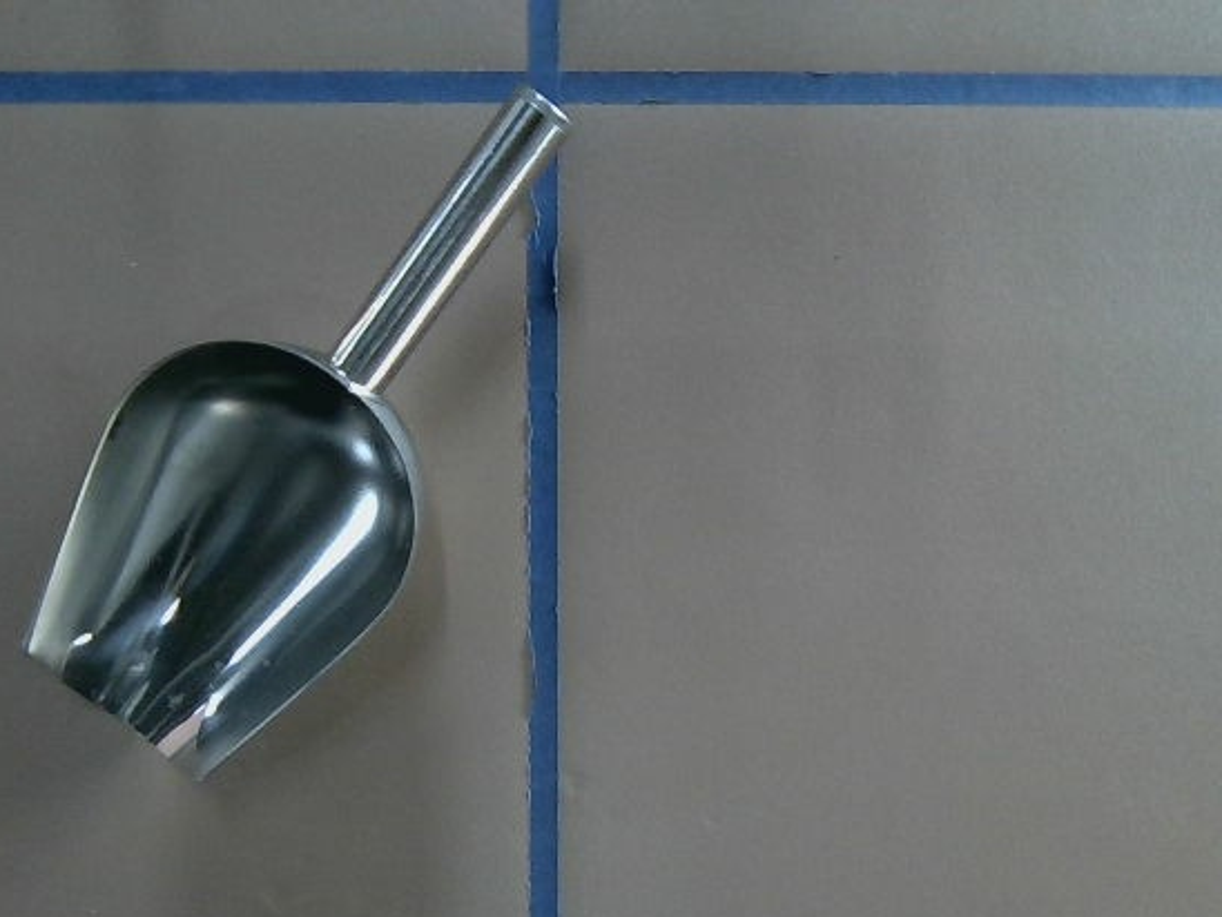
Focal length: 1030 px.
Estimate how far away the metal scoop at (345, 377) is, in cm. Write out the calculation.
Physical span: about 23.0 cm
Endpoints: (107, 711), (545, 98)
Apparent span = sqrt((545 - 107)^2 + (711 - 98)^2) = 753 px
Depth = focal length * physical span / apparent span = 1030 * 23.0 / 753 = 31.5 cm
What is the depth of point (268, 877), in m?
0.352
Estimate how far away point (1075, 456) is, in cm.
34.3
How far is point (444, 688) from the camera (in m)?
0.347
